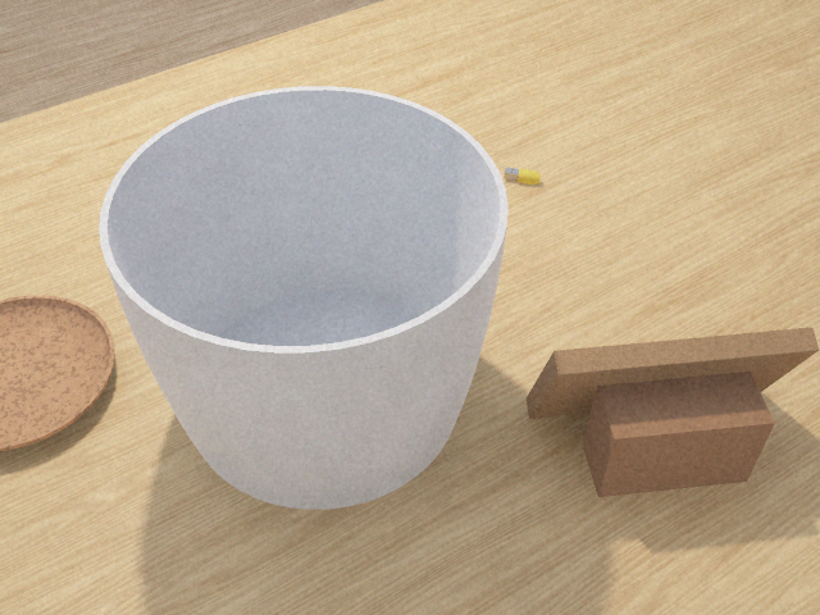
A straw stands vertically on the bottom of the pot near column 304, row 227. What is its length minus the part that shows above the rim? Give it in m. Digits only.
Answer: 0.17
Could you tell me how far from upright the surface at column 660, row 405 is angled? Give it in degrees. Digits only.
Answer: 90
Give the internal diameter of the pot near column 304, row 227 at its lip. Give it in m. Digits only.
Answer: 0.22
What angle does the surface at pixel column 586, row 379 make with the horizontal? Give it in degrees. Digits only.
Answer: 68
